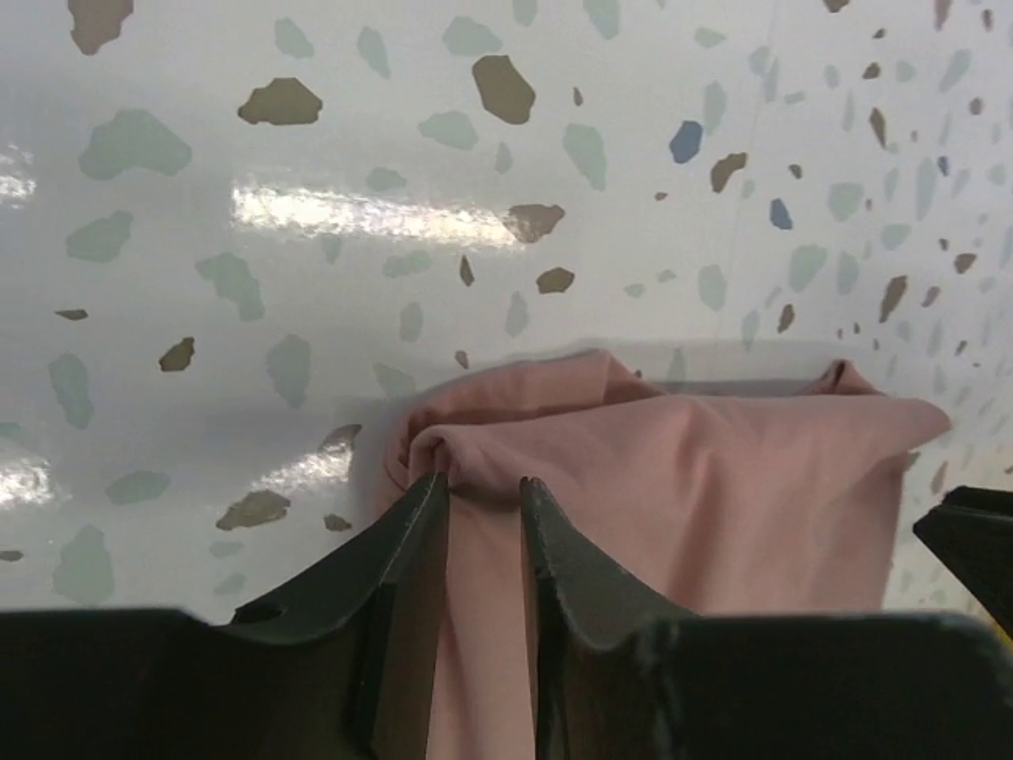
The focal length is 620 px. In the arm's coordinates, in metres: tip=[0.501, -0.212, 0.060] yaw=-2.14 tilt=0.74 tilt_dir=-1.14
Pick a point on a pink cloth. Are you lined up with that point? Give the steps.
Pink cloth: at (739, 505)
Going straight down, the gripper lands at: (450, 458)
Error right in the image ≈ 0.090 m
Error up in the image ≈ -0.024 m
Image right, in the arm's axes = (cos(yaw), sin(yaw)) = (cos(-2.14), sin(-2.14)) = (-0.539, -0.842)
Image up, in the arm's axes = (-sin(yaw), cos(yaw)) = (0.842, -0.539)
Move = error right × image right + error up × image up = 0.090 × (-0.539, -0.842) + (-0.024) × (0.842, -0.539) = (-0.069, -0.063) m
Target = tip + move = (0.501, -0.212) + (-0.069, -0.063) = (0.432, -0.275) m
Distance to move = √((-0.069)² + (-0.063)²) = 0.093 m
Lined up (within 0.02 m)? 0.093 ≥ 0.02, so no
